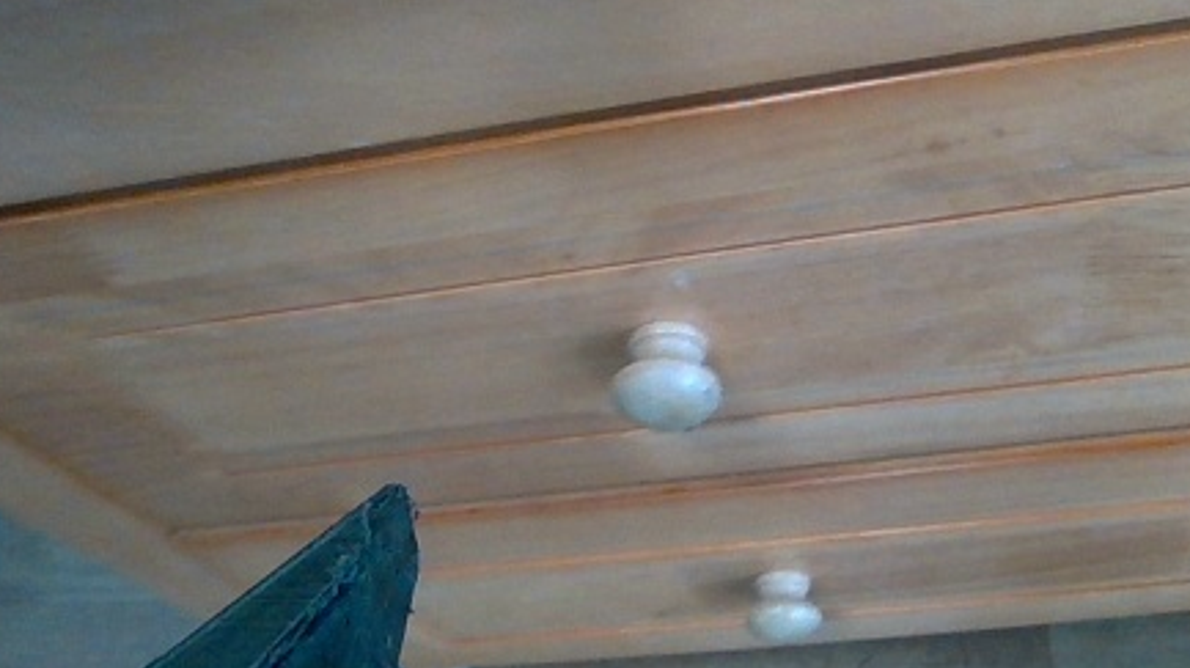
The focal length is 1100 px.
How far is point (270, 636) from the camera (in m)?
0.077
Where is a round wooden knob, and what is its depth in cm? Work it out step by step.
Position in the image: (669, 391)
Edges: (667, 323), (667, 430)
Size in pixels = 430 - 323 = 107 px
Actual size ≈ 2.4 cm
Distance = focal length × actual size / size in pixels = 1100 × 2.4 / 107 = 24.7 cm
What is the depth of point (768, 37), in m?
0.179
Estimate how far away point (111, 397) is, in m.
0.271
